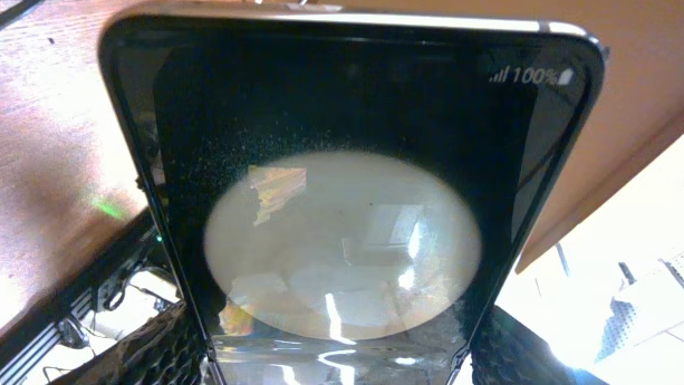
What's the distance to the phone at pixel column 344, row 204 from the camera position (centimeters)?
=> The camera is 6.8 centimeters from the phone at pixel column 344, row 204.
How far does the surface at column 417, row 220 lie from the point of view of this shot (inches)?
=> Estimated at 2.7 inches.
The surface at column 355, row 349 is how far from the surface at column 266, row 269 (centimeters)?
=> It's about 3.7 centimeters.
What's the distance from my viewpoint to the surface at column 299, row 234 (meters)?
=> Maybe 0.073 meters.
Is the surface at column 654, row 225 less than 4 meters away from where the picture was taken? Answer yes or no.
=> Yes.
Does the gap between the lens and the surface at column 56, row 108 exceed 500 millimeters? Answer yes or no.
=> No.
